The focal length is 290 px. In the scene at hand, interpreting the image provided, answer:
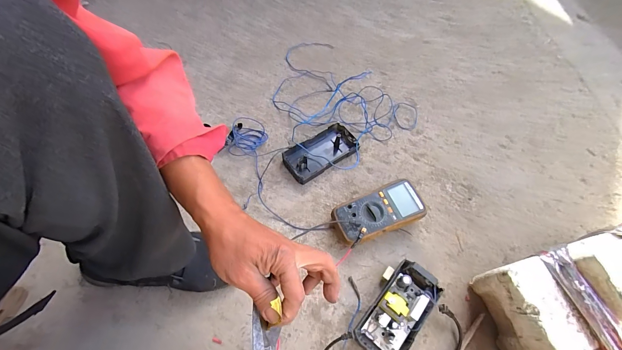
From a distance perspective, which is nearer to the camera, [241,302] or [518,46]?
[241,302]

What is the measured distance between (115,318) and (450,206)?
2.264 feet

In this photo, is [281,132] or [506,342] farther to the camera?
[281,132]

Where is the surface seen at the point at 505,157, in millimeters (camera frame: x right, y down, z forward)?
(466, -42, 687)

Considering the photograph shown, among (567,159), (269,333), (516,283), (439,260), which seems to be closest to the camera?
(269,333)

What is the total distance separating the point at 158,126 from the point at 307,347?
436 millimetres

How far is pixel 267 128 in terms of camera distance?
0.72 meters

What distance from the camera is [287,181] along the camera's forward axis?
0.65m

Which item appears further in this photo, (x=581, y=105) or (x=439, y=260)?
(x=581, y=105)

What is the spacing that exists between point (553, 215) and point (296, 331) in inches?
23.34

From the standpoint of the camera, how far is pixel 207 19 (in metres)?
0.93

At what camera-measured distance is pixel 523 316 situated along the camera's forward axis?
425 mm

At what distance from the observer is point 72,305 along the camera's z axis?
51.4 centimetres

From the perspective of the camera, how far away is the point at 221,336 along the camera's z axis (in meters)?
0.51

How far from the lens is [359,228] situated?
0.56 meters

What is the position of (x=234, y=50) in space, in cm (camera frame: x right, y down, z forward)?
(-23.2, -37.7, 87.1)

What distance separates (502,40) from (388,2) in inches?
16.04

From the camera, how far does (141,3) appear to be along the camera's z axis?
39.88 inches

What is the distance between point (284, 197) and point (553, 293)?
47.8cm

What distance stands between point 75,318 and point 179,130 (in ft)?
1.49

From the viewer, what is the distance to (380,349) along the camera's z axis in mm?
492

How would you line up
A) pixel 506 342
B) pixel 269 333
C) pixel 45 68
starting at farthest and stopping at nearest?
pixel 506 342 → pixel 269 333 → pixel 45 68

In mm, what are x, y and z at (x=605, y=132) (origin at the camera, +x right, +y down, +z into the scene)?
(737, -105, 718)
